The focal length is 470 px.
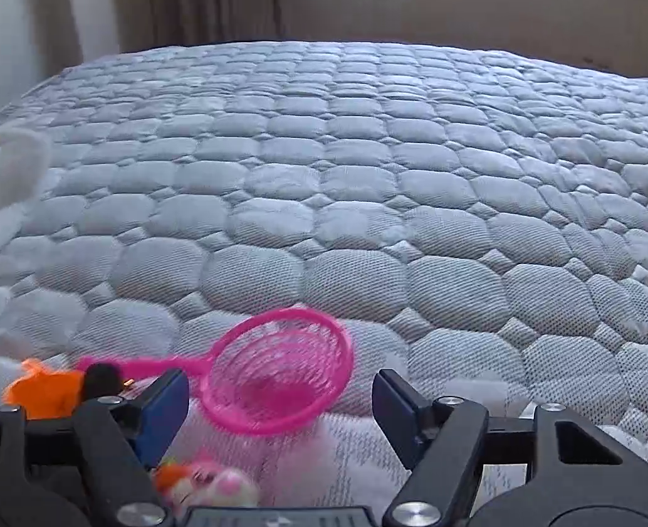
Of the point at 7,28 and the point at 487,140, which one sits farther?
the point at 7,28

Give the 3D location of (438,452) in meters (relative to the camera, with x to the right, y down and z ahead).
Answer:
(0.021, 0.033, 0.076)

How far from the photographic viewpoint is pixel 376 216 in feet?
1.242

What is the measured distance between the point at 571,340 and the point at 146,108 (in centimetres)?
60.2

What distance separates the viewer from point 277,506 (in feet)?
0.627

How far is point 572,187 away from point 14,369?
511 millimetres

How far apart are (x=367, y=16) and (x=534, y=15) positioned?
0.671m

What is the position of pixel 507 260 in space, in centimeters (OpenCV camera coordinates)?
(14.0, -0.3, 33.5)

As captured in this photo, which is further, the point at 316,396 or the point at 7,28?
the point at 7,28

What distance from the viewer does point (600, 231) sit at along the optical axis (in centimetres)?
36.8

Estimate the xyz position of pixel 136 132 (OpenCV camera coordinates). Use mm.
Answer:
(-235, -167, 543)

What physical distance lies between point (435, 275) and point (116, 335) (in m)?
0.217

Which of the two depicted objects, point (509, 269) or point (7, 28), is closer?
point (509, 269)

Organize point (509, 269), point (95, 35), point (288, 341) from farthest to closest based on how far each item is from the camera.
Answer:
1. point (95, 35)
2. point (509, 269)
3. point (288, 341)

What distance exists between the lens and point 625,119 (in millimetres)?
610

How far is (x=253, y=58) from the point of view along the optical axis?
0.822 m

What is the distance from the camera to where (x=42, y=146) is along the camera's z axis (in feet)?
1.309

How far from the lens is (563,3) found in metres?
1.461

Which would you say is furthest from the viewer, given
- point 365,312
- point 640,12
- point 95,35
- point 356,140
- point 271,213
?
point 640,12

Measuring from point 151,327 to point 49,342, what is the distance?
0.235ft

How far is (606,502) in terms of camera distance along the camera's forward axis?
0.174ft

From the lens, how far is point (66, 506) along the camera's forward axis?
50mm

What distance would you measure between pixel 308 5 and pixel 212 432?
5.690 feet
